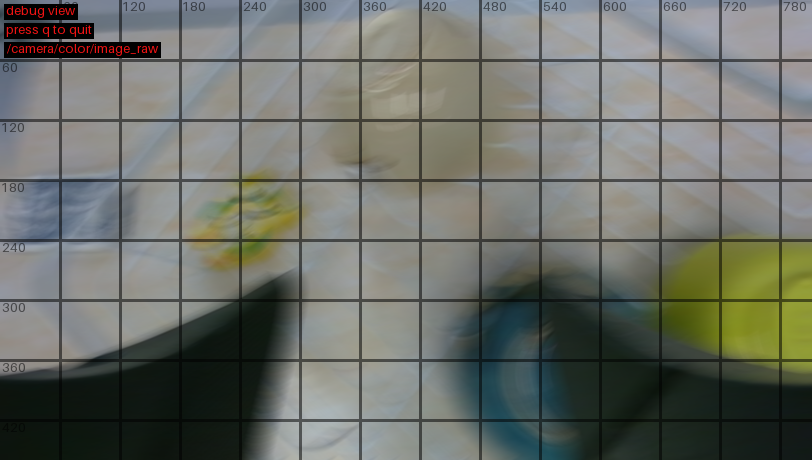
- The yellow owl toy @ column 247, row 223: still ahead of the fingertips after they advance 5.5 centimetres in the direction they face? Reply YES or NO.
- YES
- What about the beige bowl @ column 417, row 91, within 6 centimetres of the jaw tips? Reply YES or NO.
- NO
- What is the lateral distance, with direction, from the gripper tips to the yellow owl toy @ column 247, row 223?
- 12.5 centimetres to the left
